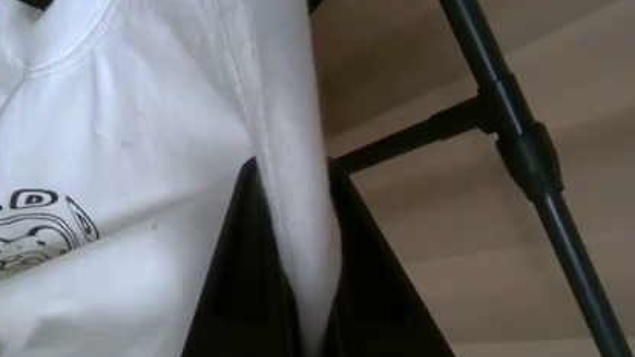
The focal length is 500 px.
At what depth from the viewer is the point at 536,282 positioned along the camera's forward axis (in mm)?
717

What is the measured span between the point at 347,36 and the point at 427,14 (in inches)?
5.13

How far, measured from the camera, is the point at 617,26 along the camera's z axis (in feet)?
1.87

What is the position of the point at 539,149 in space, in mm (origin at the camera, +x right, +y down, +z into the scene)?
(157, -21, 374)

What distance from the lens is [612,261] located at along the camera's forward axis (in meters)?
0.65

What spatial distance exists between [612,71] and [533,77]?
0.08 meters

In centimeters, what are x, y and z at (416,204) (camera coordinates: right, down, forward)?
(15.2, 4.2, 79.8)

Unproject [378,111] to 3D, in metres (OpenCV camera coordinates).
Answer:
(0.091, -0.104, 0.782)

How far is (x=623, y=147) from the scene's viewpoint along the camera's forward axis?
1.977ft

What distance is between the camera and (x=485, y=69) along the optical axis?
37.7 centimetres

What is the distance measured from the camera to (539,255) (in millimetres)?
701

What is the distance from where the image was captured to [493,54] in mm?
373

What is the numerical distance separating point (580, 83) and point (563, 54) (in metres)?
0.04

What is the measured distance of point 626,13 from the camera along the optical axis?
56.1 cm

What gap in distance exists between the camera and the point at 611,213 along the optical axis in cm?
63.1

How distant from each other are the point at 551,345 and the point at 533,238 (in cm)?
16.4
